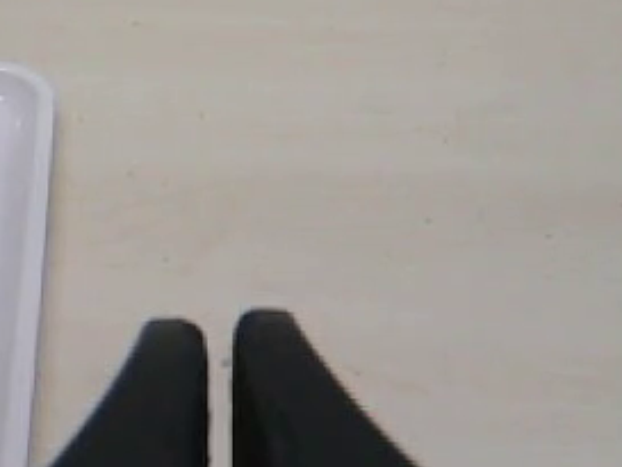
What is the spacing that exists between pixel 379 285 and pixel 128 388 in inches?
12.72

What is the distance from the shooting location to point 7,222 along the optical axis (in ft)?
1.386

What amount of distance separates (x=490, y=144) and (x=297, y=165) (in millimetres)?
87

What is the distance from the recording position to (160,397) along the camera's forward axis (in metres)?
0.095

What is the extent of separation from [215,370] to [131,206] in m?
0.093

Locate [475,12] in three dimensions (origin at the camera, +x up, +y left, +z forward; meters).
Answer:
(0.115, -0.085, 0.589)

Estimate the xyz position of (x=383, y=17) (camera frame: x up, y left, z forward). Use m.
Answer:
(0.111, -0.037, 0.577)

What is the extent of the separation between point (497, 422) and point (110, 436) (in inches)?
11.76

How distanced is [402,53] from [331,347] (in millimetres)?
207

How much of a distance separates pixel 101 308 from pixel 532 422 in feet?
0.481

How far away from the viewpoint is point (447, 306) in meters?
0.413

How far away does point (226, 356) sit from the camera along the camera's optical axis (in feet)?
1.252

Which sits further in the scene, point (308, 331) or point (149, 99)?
point (149, 99)

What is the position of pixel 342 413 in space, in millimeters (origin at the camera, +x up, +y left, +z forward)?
(-15, -2, 94)

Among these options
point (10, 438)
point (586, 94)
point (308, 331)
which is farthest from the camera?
point (586, 94)

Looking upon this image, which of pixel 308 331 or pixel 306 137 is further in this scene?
pixel 306 137

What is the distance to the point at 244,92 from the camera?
51.0cm

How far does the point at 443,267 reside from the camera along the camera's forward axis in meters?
0.429

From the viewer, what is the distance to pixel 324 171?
1.534 feet

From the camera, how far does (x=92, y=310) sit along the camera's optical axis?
38.9 centimetres

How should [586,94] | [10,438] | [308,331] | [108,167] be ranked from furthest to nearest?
[586,94]
[108,167]
[308,331]
[10,438]

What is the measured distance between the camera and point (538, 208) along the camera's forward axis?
1.519ft

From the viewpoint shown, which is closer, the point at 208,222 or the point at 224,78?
the point at 208,222
